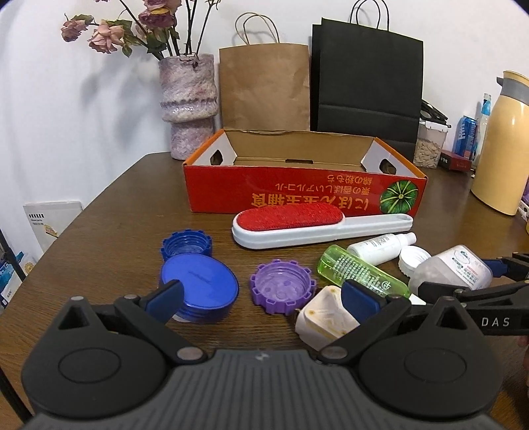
How much is the width of the purple cap at (281,287)? Answer in a sentence.
The purple cap at (281,287) measures 5.4 centimeters across.
Work out which of the purple cap at (281,287) and the blue cap at (188,240) is closer to the camera. Answer in a sentence.
Checking the purple cap at (281,287) against the blue cap at (188,240), the one with less depth is the purple cap.
How far apart, point to point, are the green bottle at (339,266) and the purple cap at (281,287)? Answer in a sentence.
The straight-line distance between the green bottle at (339,266) and the purple cap at (281,287) is 5.4 centimeters.
